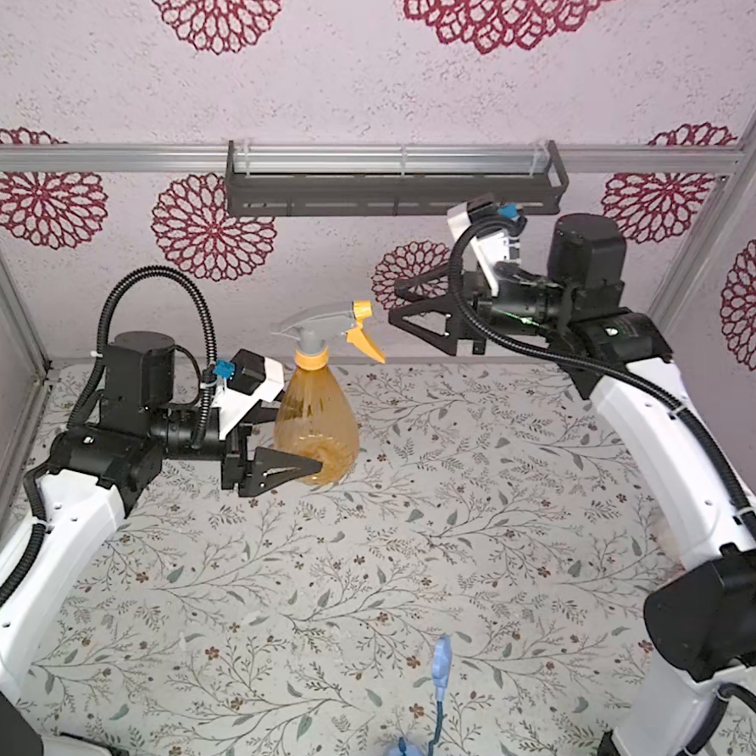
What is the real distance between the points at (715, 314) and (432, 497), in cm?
57.3
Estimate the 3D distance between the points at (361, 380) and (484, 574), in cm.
43.6
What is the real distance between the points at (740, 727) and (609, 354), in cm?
59.6
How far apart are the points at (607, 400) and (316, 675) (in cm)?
53.4
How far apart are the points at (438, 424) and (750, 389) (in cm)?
48.4
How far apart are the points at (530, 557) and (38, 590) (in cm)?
74.8
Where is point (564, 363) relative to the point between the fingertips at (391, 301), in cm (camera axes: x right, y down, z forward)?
15.3, 7.5, -8.8
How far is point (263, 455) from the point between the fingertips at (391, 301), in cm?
22.3
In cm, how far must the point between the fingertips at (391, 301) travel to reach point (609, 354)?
22.8
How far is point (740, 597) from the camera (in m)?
0.46
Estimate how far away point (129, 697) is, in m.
0.84
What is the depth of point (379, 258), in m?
1.11
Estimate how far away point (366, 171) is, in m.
0.94
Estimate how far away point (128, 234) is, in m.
1.06
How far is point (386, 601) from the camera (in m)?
0.93
